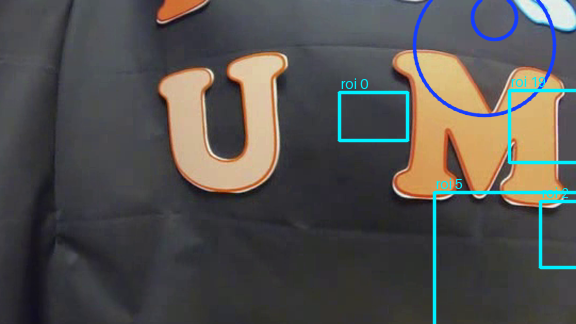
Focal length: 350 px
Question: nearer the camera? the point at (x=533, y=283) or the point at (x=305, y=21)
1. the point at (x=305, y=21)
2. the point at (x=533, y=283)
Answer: 2.

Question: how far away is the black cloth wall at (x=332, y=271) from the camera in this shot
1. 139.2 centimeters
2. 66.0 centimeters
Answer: 2.

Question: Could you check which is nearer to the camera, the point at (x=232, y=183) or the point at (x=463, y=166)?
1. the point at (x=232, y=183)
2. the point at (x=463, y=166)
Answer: 2.

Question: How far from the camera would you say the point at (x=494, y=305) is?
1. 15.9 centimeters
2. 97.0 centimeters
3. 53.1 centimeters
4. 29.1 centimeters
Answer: 3.

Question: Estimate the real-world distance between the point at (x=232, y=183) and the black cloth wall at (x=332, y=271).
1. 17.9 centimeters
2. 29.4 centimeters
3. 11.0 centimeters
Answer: 2.

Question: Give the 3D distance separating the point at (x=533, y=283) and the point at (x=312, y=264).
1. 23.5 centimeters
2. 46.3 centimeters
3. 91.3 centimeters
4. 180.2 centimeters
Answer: 2.

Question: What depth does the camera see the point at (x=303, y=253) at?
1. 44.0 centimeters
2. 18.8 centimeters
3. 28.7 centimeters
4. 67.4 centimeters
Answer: 4.

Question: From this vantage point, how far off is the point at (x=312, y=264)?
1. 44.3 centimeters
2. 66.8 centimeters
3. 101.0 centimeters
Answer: 2.

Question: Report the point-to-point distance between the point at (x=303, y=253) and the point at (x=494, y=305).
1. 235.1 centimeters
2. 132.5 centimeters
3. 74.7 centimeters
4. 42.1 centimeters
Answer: 4.

